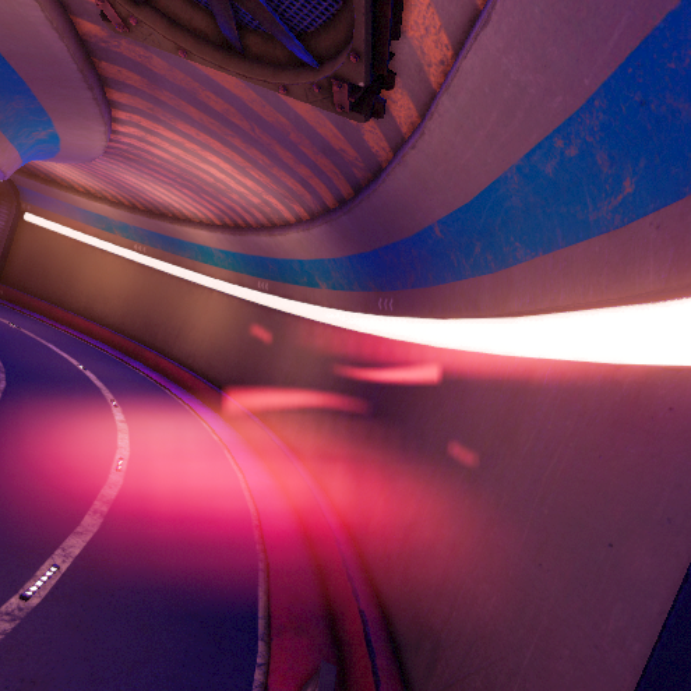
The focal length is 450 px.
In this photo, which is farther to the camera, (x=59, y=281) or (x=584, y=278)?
(x=59, y=281)

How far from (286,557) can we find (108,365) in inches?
961

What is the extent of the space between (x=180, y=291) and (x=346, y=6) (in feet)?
105

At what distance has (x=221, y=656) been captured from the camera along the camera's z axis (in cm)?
853

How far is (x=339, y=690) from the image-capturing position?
8.56 m

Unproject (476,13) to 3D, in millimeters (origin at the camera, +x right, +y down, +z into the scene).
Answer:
(1790, -4475, 6520)

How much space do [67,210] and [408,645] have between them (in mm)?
45730

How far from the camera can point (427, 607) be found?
7.87 metres

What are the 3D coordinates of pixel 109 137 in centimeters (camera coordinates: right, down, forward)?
(-918, -798, 1828)

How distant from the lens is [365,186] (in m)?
13.9

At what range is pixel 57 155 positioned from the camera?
21.3 m

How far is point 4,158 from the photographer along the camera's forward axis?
657 inches

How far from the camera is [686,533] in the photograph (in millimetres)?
3723

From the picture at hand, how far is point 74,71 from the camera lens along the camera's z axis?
12.4 meters

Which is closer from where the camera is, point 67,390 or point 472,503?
point 472,503

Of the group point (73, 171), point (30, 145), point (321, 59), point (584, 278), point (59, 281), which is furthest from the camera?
point (59, 281)

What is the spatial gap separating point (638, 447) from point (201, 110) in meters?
14.9

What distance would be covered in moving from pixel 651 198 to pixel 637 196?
24 cm

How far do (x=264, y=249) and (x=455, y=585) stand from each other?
878 inches

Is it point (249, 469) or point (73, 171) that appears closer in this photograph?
point (249, 469)

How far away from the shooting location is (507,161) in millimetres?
7509

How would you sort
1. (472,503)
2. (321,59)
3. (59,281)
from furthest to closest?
(59,281)
(321,59)
(472,503)

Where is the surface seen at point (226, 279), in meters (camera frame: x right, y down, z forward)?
(-8.53, -4.54, 32.77)
